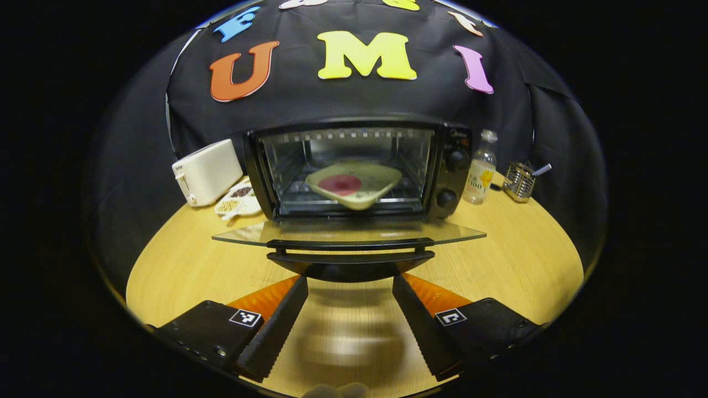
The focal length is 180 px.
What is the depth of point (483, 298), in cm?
14.9
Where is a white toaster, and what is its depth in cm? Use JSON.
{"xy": [207, 170], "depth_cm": 32.6}
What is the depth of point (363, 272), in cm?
10.8
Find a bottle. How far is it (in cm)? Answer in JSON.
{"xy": [483, 167], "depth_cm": 27.5}
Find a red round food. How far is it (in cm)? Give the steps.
Location: (343, 184)
Endpoints: (318, 185), (361, 185)
Span in the image = 361 − 318 = 43 px
Physical span ≈ 7.2 cm
Depth = focal length × physical span / span in the image = 180 × 7.2 / 43 = 30.1 cm
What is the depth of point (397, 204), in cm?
27.0
